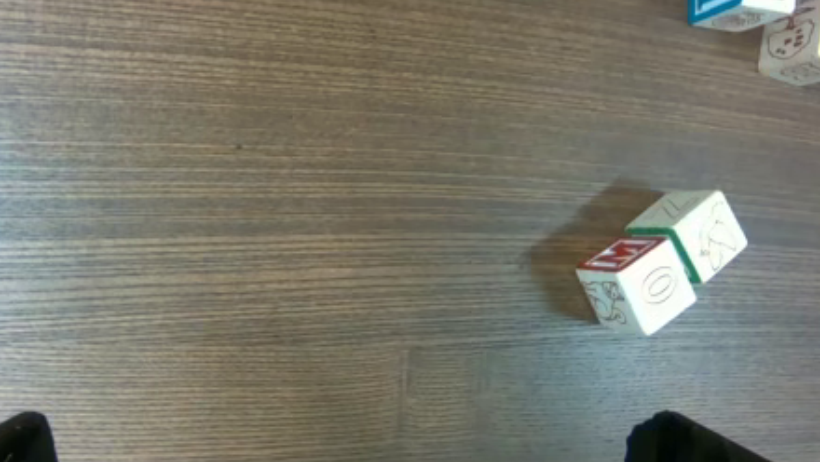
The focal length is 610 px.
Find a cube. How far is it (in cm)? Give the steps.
Pixel: (632, 276)
Opposite edges: (593, 308), (681, 264)
Span in the image = √((681 − 593)² + (308 − 264)²) = 98 px
True span ≈ 4.0 cm
Distance = focal length × true span ÷ span in the image = 610 × 4.0 ÷ 98 = 24.9 cm
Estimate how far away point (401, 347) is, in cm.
24.7
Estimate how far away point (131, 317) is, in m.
0.218
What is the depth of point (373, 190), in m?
0.244
